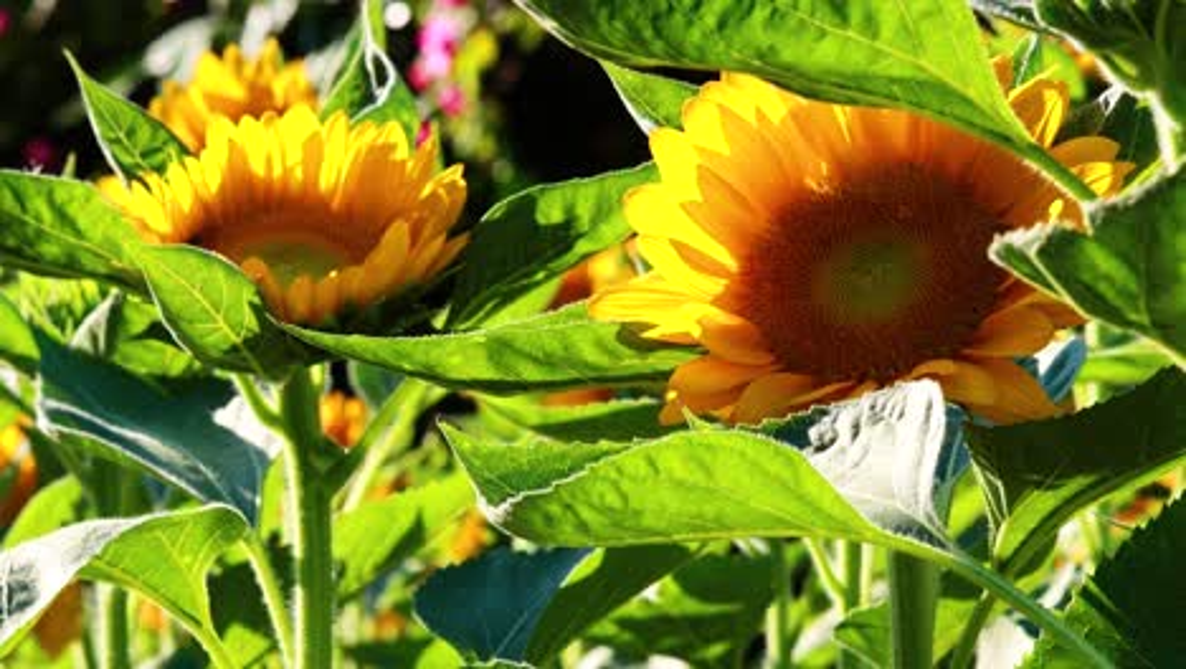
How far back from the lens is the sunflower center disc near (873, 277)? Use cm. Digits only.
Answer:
109.3
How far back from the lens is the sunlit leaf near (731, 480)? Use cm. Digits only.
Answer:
89.1
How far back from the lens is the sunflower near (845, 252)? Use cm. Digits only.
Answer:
109.9
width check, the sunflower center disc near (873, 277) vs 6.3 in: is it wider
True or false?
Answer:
false
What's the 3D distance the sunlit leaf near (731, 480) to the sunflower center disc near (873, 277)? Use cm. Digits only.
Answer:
21.5
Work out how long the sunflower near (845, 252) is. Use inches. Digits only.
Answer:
6.3
